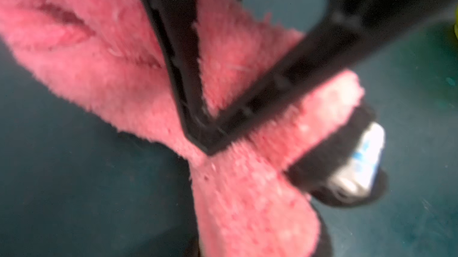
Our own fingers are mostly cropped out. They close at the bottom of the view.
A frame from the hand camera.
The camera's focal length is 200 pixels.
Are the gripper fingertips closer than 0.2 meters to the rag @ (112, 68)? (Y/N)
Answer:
Y
